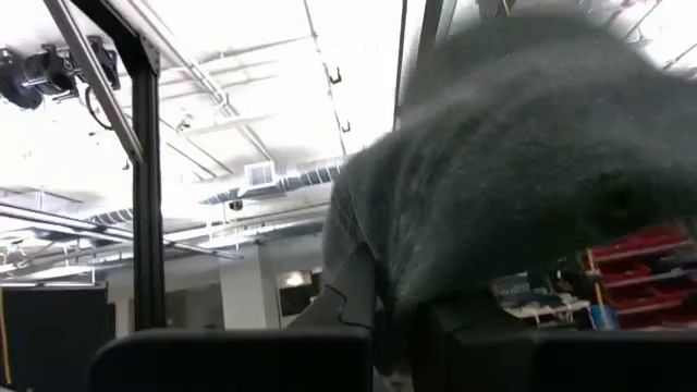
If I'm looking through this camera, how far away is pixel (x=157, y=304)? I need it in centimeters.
Maybe 56.7 cm.

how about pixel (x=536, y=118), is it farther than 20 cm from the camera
no

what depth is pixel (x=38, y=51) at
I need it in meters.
It's roughly 2.063 m from the lens.

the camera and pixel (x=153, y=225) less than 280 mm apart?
no

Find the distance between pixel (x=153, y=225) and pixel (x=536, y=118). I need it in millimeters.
The distance is about 636 mm.

